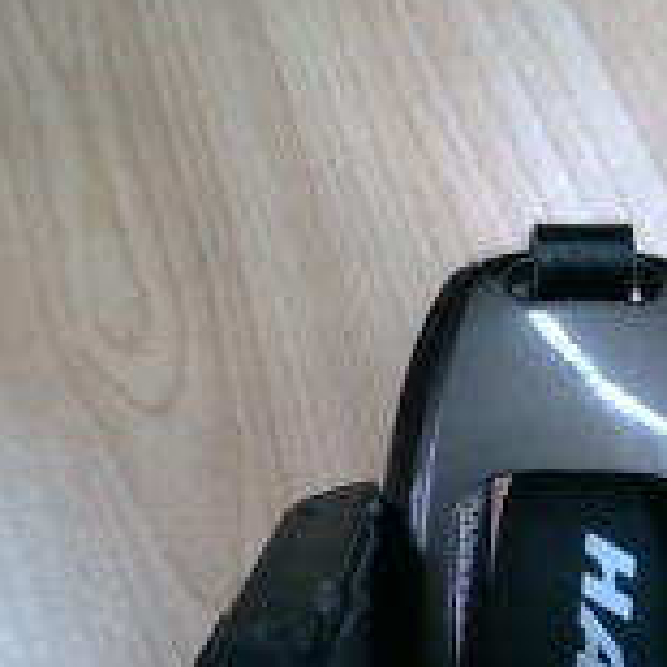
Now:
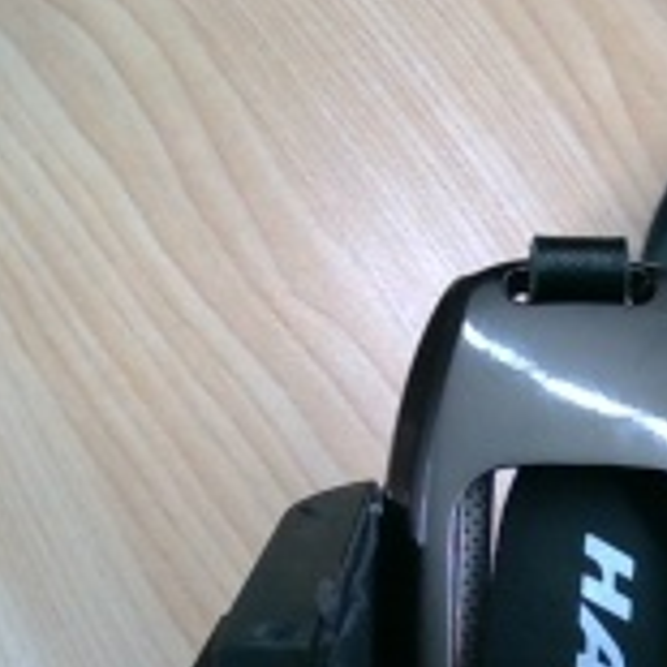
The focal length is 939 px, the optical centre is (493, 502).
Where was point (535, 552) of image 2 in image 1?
moved
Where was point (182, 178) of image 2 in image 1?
out of view
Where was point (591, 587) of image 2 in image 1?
moved
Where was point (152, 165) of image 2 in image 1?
out of view
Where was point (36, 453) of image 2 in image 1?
out of view
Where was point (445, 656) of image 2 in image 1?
moved
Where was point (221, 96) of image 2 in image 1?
out of view
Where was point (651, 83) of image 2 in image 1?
out of view
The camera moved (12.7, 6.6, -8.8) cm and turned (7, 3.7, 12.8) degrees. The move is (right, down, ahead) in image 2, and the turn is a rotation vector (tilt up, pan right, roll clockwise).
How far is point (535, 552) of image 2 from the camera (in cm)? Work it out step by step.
Match in image 1: it moved, so can't triangulate
Depth ~ 8.4 cm
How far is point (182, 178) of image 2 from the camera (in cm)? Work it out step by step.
Match in image 1: out of view, so can't triangulate
Depth ~ 25.8 cm
